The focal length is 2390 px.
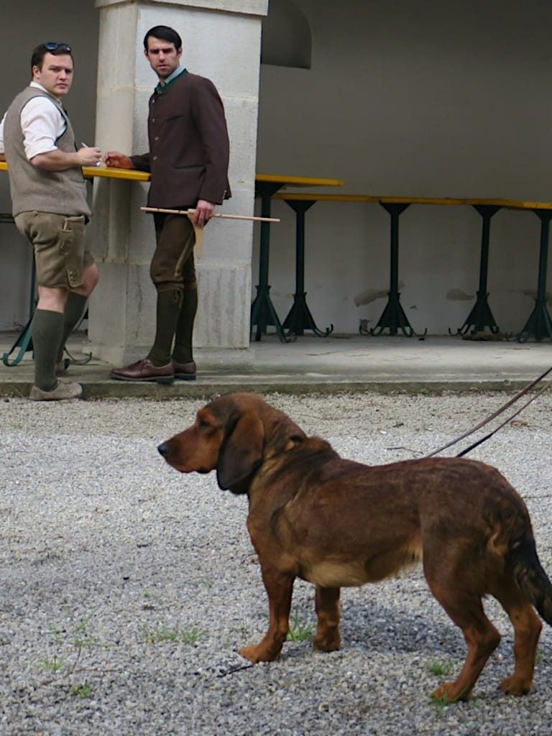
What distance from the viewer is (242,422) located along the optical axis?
237 inches

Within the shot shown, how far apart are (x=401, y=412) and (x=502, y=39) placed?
27.3ft

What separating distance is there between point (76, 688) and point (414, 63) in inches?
610

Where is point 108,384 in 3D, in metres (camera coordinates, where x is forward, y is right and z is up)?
(13.81, -0.97, -0.09)

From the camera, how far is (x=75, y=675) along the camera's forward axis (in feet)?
19.6

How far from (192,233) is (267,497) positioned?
7890mm

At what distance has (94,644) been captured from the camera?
20.9ft

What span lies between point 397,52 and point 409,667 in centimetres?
1498

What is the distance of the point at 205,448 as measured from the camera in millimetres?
6040

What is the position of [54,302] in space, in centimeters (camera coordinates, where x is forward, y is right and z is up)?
(1314, -122, 36)

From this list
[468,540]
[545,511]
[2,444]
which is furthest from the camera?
[2,444]

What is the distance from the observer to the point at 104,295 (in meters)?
15.4

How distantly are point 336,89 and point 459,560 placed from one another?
50.5 feet

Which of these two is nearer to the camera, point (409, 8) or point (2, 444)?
point (2, 444)

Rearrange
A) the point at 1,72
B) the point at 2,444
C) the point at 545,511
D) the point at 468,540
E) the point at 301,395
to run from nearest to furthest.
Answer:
the point at 468,540 → the point at 545,511 → the point at 2,444 → the point at 301,395 → the point at 1,72

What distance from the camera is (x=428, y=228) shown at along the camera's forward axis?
21583 millimetres

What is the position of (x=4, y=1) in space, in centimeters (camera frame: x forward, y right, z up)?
(1852, -210, 284)

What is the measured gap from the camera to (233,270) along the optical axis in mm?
14994

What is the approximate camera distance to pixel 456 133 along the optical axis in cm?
2133

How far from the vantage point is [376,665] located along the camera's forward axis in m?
6.18

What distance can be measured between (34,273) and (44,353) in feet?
18.7

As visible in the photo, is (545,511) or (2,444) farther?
(2,444)
